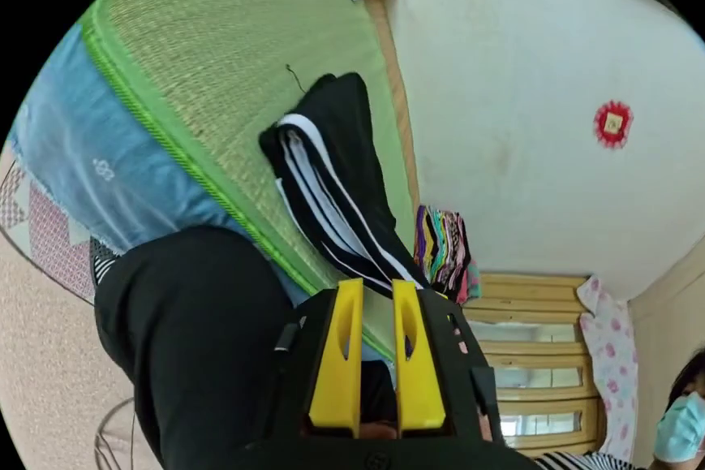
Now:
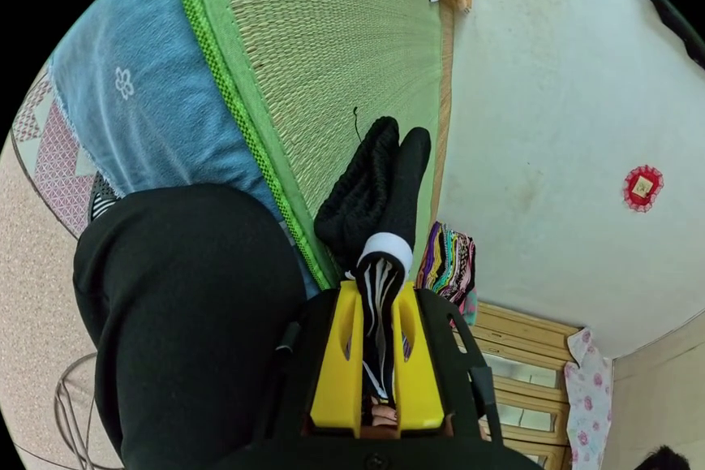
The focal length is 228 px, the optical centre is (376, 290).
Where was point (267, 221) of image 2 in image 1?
[242, 245]
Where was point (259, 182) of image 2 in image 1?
[227, 217]
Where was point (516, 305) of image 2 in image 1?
[519, 268]
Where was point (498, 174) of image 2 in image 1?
[468, 145]
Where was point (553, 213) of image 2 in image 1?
[532, 170]
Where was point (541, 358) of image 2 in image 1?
[555, 315]
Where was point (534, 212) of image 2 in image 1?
[512, 173]
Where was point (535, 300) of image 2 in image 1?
[536, 259]
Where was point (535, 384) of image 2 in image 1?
[555, 342]
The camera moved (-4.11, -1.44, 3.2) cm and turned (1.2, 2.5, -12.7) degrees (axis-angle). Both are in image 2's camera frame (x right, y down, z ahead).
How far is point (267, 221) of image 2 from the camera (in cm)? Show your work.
Same point in image 1: (242, 245)
Lens distortion: too large to triangulate
Estimated depth ≈ 14.9 cm
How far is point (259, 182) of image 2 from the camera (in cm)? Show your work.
Same point in image 1: (227, 217)
Lens distortion: too large to triangulate
Estimated depth ≈ 14.2 cm
